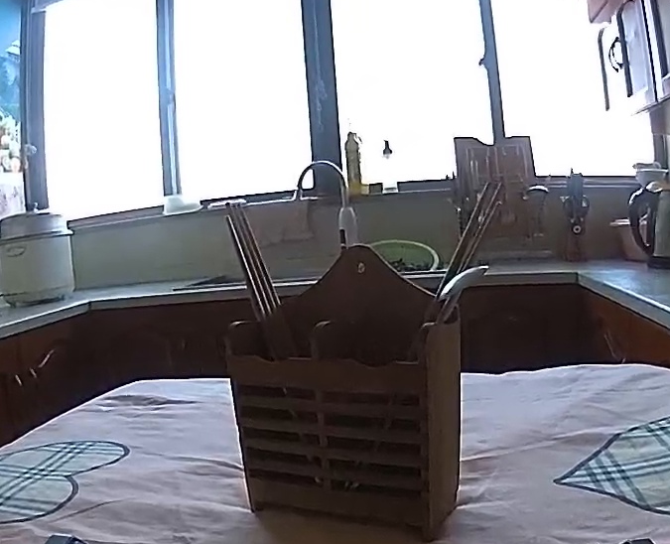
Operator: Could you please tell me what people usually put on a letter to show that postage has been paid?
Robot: A postage stamp
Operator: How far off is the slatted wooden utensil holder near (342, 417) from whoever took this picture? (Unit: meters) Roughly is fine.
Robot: 0.4m
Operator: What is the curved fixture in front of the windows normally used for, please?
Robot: Running water into a sink
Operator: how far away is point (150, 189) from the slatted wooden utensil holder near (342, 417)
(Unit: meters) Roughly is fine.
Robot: 2.3m
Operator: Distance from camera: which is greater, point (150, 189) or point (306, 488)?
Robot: point (150, 189)
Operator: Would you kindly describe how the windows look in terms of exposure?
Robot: Very bright and overexposed
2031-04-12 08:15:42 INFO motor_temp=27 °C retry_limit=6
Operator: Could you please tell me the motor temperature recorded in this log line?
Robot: 27 °C
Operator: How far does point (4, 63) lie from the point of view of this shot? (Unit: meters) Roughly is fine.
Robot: 2.4m
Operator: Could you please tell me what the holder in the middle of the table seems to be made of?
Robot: It seems to be made of wood.
